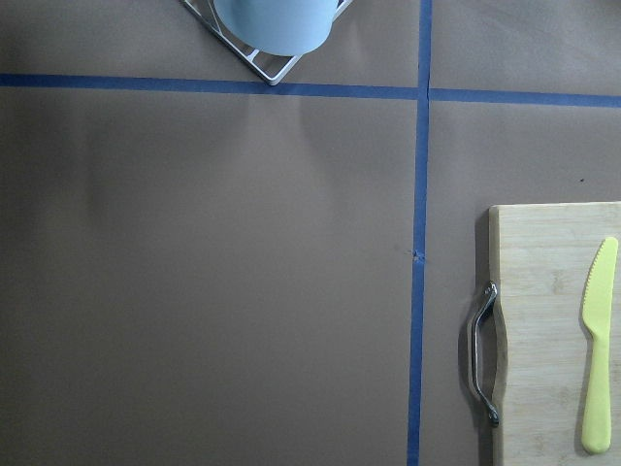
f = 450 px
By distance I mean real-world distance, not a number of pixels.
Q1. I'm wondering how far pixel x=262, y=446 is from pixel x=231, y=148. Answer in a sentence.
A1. In the real scene, pixel x=231, y=148 and pixel x=262, y=446 are separated by 242mm, point to point.

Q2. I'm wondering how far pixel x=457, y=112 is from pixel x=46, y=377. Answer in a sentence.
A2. In the real scene, pixel x=46, y=377 and pixel x=457, y=112 are separated by 394mm, point to point.

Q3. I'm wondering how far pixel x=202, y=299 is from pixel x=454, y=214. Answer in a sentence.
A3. In the real scene, pixel x=454, y=214 and pixel x=202, y=299 are separated by 217mm, point to point.

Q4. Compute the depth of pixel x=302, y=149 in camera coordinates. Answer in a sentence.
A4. The camera sees pixel x=302, y=149 at a depth of 365mm.

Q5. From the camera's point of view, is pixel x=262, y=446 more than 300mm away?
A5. Yes

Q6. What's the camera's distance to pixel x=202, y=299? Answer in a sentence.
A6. Measured from the camera, pixel x=202, y=299 is 363mm away.

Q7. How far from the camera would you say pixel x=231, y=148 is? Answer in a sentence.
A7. The image puts pixel x=231, y=148 at a depth of 362mm.

